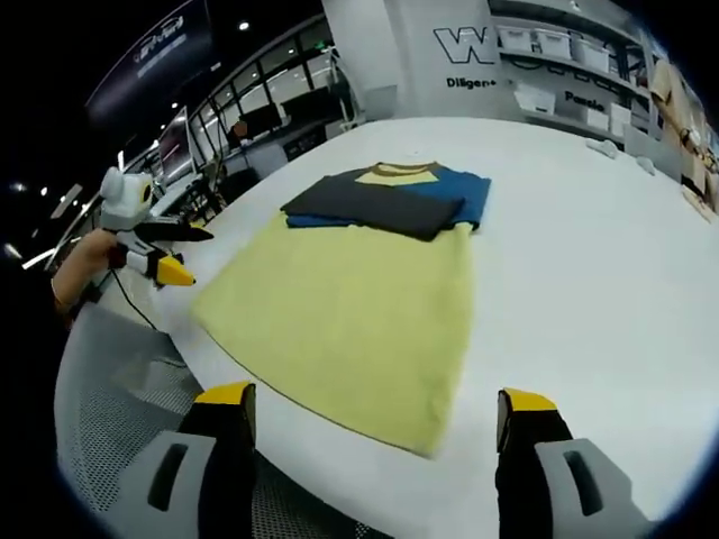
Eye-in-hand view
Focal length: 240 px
- Quick one: depth of pixel (203, 156)? Roughly is fine.
- approximately 164 inches
- nearer the camera? pixel (271, 326) or pixel (429, 142)
- pixel (271, 326)
- Quick one: pixel (448, 198) nearer the lens than pixel (480, 117)?
- yes
- Can you tell if pixel (327, 376) is more than 16 inches away from the camera?
- no
